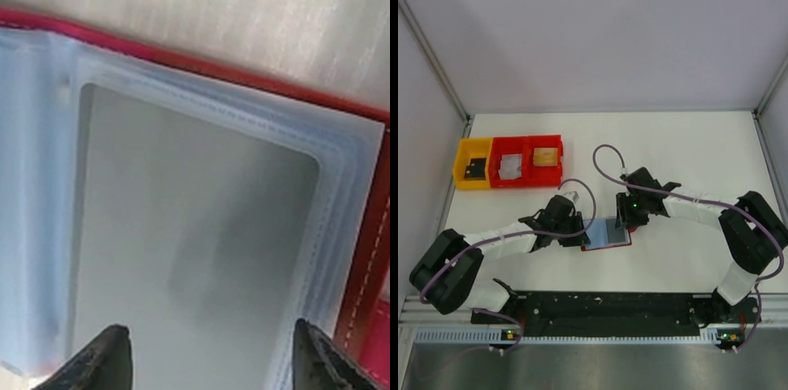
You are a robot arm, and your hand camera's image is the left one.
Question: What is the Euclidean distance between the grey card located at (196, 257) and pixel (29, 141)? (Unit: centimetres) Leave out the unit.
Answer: 4.7

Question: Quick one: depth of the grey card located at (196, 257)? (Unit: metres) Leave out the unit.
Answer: 0.158

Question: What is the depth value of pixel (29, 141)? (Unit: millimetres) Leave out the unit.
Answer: 165

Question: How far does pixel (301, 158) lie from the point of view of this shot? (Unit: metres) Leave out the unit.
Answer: 0.138

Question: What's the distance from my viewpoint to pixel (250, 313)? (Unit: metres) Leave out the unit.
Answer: 0.157

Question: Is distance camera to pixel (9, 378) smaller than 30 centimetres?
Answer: yes

